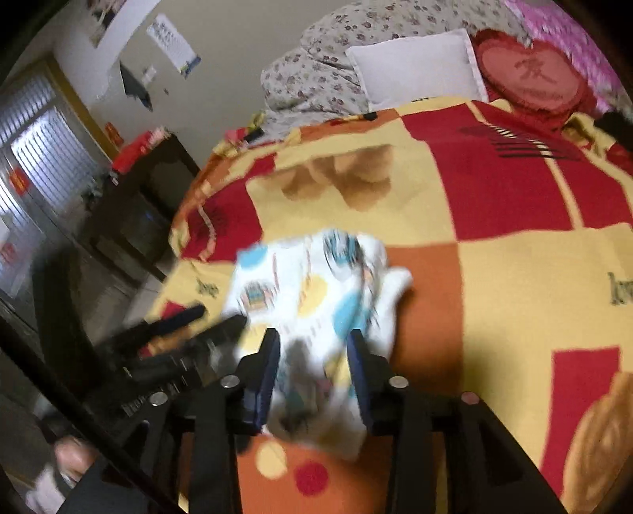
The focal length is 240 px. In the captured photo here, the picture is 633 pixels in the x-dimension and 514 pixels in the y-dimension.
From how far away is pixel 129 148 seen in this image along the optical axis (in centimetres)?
118.8

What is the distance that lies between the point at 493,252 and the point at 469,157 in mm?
93

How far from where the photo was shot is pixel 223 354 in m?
0.163

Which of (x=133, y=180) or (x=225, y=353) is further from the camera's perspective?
(x=133, y=180)

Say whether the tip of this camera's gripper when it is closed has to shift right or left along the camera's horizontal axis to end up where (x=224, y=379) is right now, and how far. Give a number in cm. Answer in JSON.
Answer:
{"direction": "left", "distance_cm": 3.3}

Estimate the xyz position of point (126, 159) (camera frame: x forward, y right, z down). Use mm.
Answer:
(1159, -1260, -770)

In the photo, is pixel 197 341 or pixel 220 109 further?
pixel 220 109

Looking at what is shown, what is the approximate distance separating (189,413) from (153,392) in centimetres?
5.3

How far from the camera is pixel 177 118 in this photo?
1.226m

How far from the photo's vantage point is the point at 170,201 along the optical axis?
191.9 cm

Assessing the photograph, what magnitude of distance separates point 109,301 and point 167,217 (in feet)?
3.297

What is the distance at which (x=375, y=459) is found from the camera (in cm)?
12.7

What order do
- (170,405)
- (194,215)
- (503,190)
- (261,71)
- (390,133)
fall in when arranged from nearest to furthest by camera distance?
(170,405), (503,190), (390,133), (194,215), (261,71)

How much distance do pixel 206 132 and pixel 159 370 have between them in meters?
1.679

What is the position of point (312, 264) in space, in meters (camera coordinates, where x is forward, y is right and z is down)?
(0.154, 0.000, -0.005)

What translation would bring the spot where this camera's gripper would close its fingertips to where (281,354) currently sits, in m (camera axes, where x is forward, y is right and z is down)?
(0.011, -0.020, 0.013)

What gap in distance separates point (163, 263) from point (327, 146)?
6.819ft

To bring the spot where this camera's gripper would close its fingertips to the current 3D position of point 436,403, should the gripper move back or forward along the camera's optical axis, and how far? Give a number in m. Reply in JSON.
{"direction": "back", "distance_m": 0.060}

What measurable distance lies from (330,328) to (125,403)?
4.76 inches

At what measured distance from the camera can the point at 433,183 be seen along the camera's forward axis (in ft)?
0.655

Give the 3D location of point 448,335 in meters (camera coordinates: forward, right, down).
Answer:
(0.158, 0.102, 0.048)

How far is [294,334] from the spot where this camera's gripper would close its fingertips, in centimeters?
1.8

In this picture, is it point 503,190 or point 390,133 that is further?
point 390,133

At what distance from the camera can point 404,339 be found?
0.567 feet

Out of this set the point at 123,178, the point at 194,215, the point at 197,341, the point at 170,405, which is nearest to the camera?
the point at 170,405

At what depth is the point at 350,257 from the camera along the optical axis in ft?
0.476

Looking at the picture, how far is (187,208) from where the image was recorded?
600 mm
